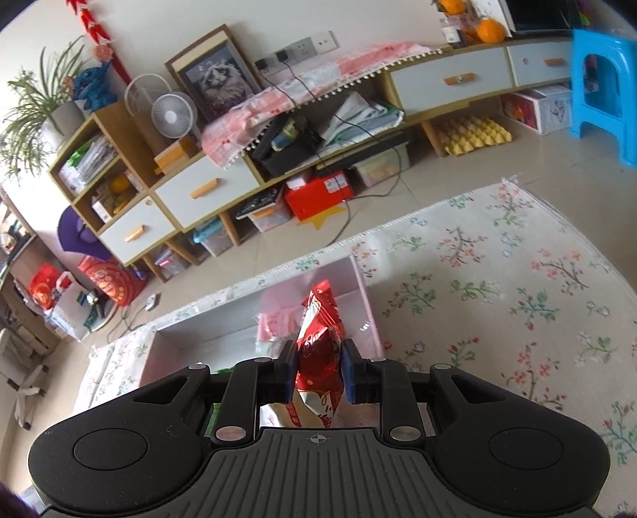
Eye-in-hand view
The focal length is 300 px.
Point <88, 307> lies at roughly 1.382 m from the camera.
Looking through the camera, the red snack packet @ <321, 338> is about 0.129 m away.
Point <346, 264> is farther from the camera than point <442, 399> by 0.198 m.
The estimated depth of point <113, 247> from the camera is 1.081 m.
